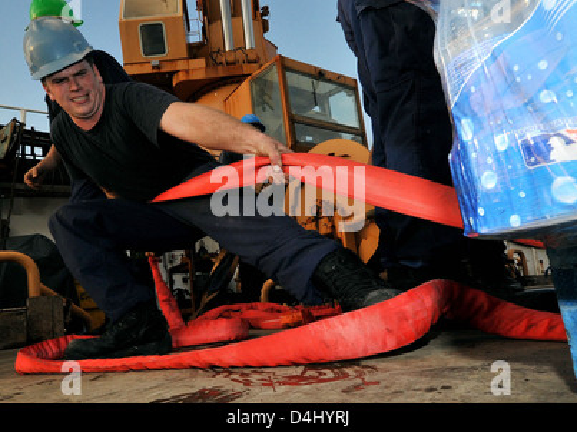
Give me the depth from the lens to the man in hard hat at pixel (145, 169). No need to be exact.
Looks like 5 feet.
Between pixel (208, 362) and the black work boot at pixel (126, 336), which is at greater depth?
I think the black work boot at pixel (126, 336).
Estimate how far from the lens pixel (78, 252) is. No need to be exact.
The camera is 5 feet from pixel (78, 252).
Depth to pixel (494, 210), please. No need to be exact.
The depth is 2 feet.
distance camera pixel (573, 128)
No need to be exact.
That's 2 feet.
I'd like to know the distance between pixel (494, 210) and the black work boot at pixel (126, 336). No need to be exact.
4 feet or so.
